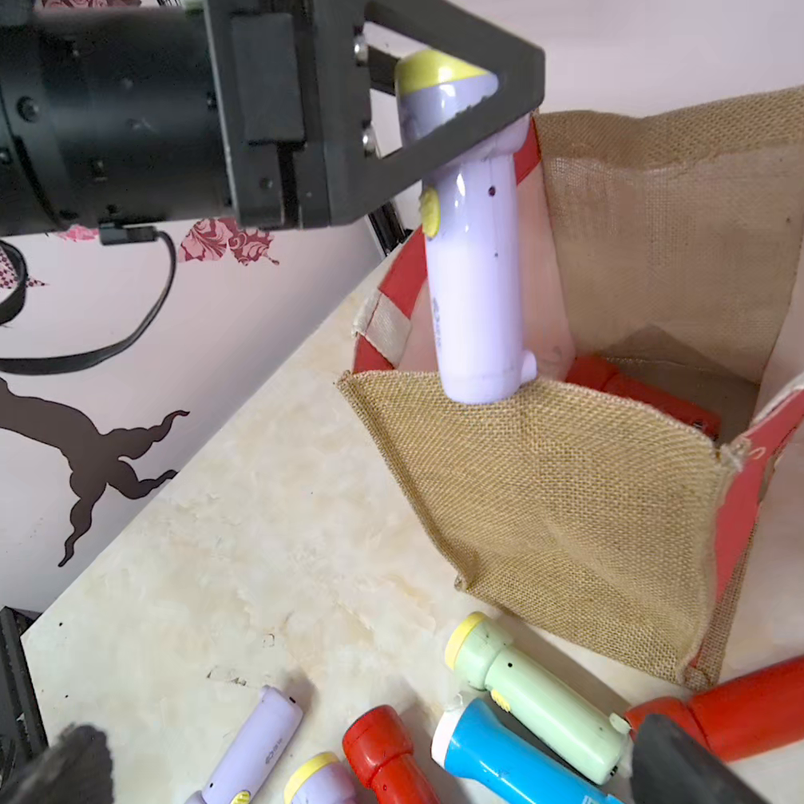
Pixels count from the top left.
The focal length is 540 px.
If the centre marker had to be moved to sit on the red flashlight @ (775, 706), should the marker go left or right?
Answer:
Right.
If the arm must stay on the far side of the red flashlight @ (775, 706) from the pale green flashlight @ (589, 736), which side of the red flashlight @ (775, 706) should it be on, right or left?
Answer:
Right.
